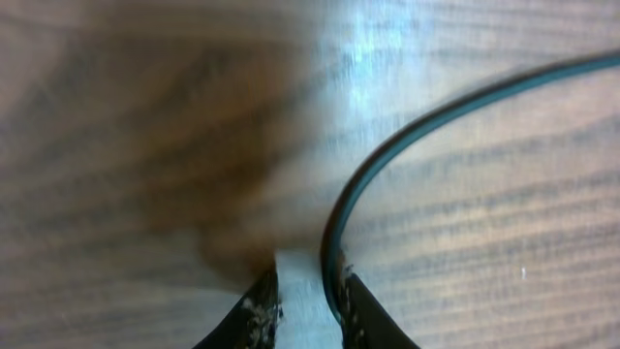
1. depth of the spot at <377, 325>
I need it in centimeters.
I'd say 6.2 cm.
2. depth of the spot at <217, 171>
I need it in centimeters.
I'd say 8.4 cm.
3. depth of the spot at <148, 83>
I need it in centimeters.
I'd say 7.6 cm.
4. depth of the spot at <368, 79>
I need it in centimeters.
I'd say 8.1 cm.
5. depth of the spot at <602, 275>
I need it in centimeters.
I'd say 11.0 cm.
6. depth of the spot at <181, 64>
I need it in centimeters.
I'd say 7.5 cm.
